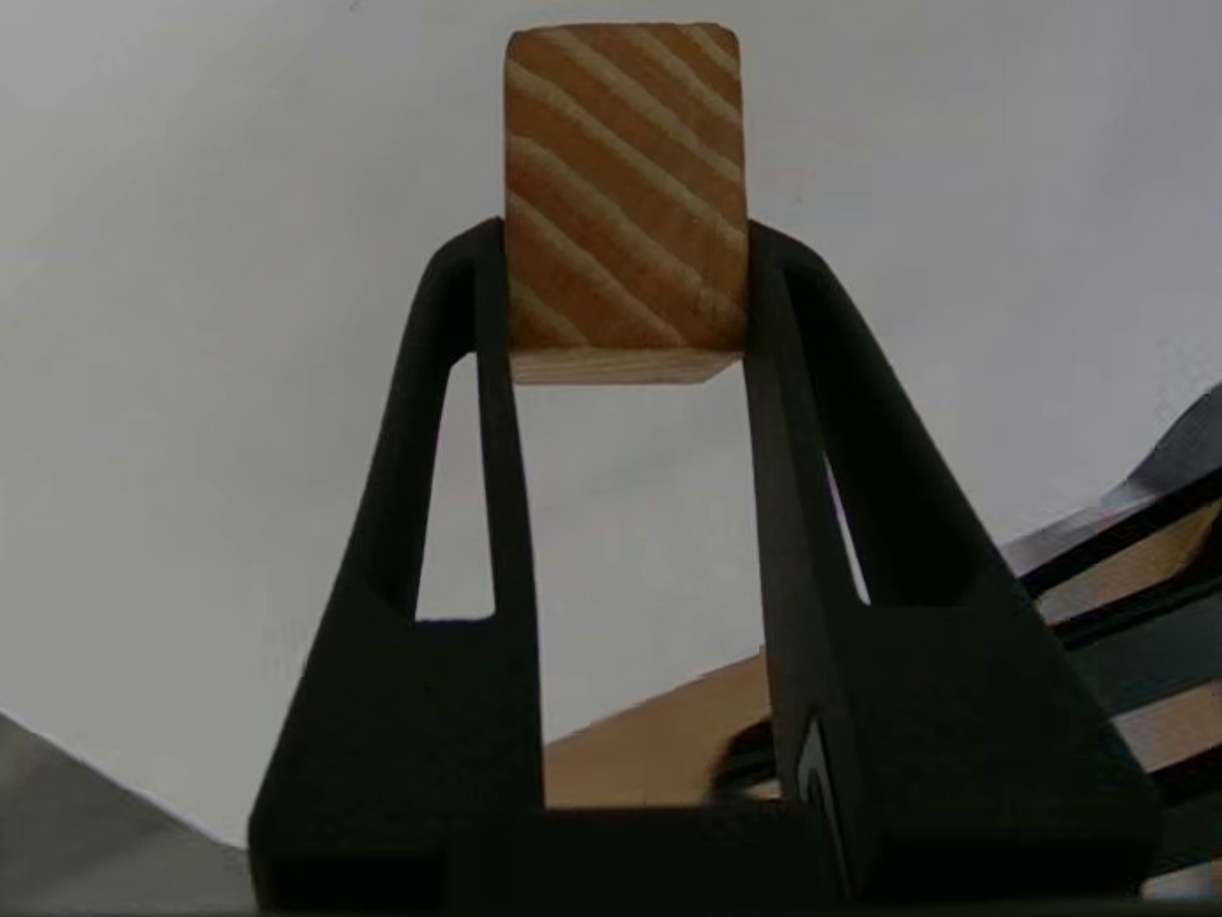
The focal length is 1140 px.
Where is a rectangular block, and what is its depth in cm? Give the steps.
Location: (624, 94)
Opposite edges: (505, 203), (746, 203)
Span in pixels = 746 - 505 = 241 px
Physical span ≈ 2.5 cm
Depth = focal length · physical span / span in pixels = 1140 · 2.5 / 241 = 11.8 cm
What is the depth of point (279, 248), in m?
0.311
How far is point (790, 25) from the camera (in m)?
0.258
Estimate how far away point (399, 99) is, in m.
0.281
